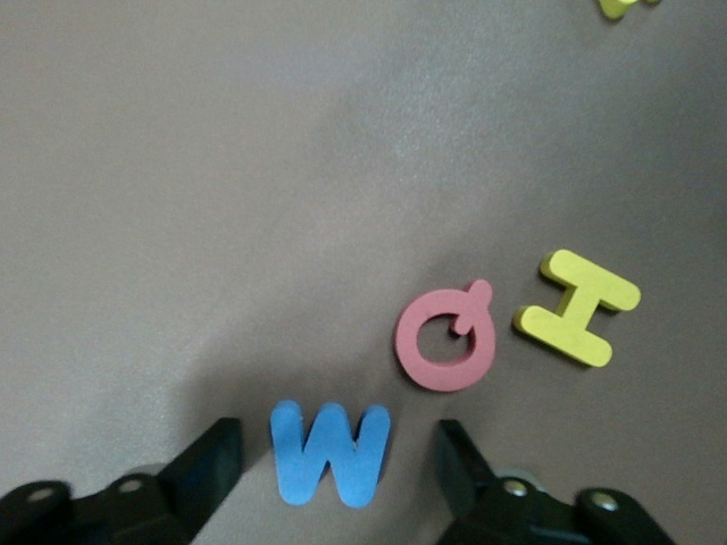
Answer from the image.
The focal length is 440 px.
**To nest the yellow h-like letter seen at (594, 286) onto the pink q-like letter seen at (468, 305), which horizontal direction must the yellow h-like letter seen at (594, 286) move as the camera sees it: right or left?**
left

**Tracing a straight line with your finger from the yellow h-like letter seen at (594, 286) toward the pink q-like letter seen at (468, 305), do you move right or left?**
left

